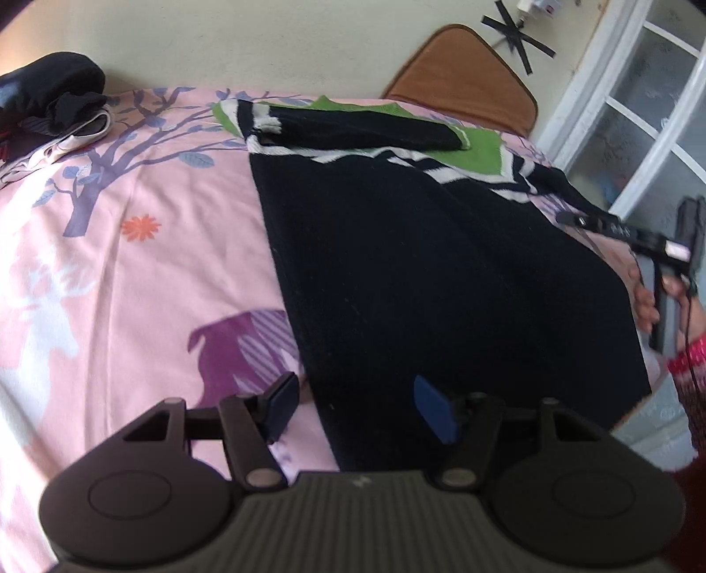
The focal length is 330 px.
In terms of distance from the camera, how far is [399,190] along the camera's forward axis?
0.27 metres

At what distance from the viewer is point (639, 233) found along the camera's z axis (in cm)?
25.2

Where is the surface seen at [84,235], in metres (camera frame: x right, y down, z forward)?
(-0.205, -0.050, 0.174)

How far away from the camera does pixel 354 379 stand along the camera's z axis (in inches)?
6.12

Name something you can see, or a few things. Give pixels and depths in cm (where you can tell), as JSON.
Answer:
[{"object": "navy sweater", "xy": [433, 260]}, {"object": "pink bed sheet", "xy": [133, 265], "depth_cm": 17.4}]

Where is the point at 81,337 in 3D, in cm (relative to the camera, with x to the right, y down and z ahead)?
(-15.8, 1.9, 13.4)

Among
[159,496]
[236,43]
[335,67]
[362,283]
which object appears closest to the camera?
[159,496]

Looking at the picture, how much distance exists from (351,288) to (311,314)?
31 millimetres

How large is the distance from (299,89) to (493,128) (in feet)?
1.41

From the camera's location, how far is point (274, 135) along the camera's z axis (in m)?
0.28

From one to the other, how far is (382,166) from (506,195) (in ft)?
0.58

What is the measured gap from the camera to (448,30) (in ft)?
1.39

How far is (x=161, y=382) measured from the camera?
0.455 ft

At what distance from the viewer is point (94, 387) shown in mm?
123

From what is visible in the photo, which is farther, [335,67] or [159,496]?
[335,67]

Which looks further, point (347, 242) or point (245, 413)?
point (347, 242)

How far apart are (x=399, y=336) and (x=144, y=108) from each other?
47.8 centimetres

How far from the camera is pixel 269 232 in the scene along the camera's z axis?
0.710 feet
